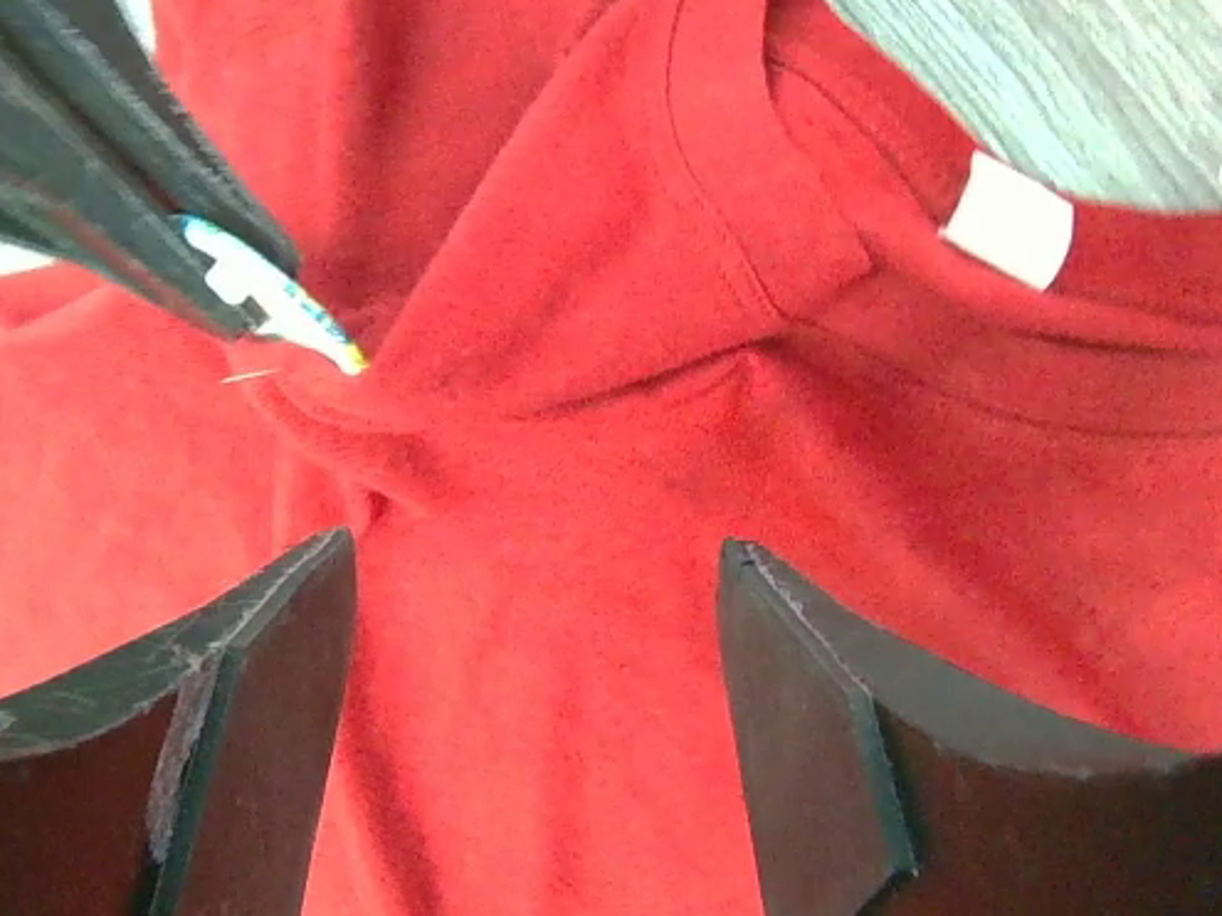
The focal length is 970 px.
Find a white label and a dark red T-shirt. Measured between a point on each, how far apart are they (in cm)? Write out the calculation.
White label: at (1013, 223), depth: about 20.7 cm
Dark red T-shirt: at (618, 225), depth: about 20.0 cm
Gap in the image plane: about 8.6 cm
Depth gap = 20.7 - 20.0 = 0.7 cm
Total distance = sqrt(gap in the image plane^2 + depth gap^2) = sqrt(8.6^2 + 0.7^2) = 8.6 cm
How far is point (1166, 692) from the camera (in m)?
0.206
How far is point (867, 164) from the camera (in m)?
0.206
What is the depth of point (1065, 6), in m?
0.222
